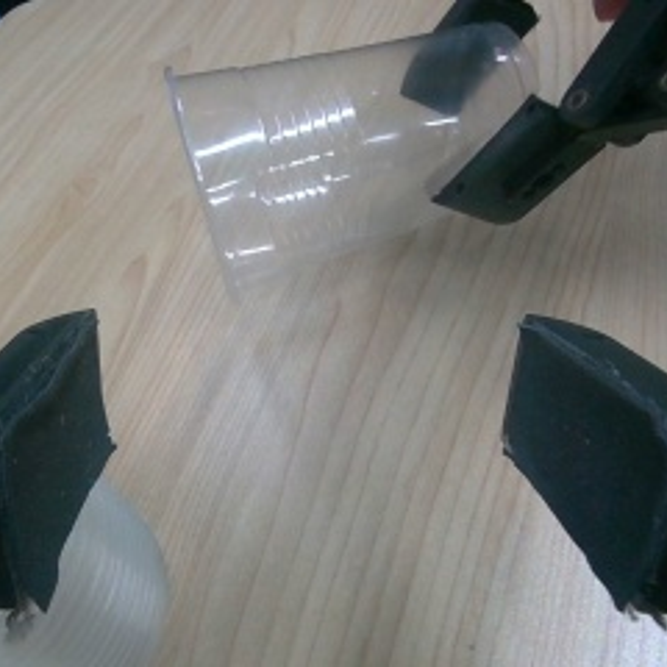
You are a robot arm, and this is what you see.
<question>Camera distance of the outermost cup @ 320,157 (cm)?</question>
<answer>approx. 16.8cm</answer>
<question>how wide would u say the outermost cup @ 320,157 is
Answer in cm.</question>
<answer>approx. 5.3cm</answer>
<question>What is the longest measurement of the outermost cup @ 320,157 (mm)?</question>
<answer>approx. 97mm</answer>
